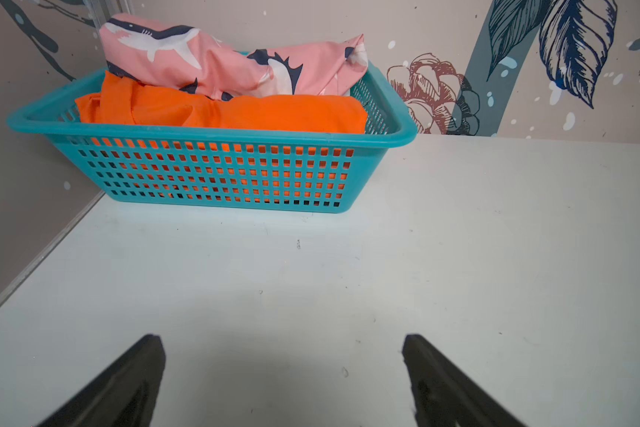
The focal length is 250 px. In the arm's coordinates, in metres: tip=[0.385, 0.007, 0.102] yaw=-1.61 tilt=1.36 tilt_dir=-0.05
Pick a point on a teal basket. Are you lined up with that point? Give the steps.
Teal basket: at (203, 134)
Spot straight below the gripper: (285, 416)
Error right in the picture ≈ -0.065 m
Error up in the picture ≈ 0.144 m
Picture right, in the arm's axes = (cos(yaw), sin(yaw)) = (cos(-1.61), sin(-1.61)) = (-0.039, -0.999)
Picture up, in the arm's axes = (-sin(yaw), cos(yaw)) = (0.999, -0.039)
Move = error right × picture right + error up × picture up = -0.065 × (-0.039, -0.999) + 0.144 × (0.999, -0.039) = (0.146, 0.059) m
Goal = tip + move = (0.385, 0.007) + (0.146, 0.059) = (0.531, 0.066) m
Length of the move = √(0.146² + 0.059²) = 0.157 m
Lined up (within 0.02 m)? 0.157 ≥ 0.02, so no
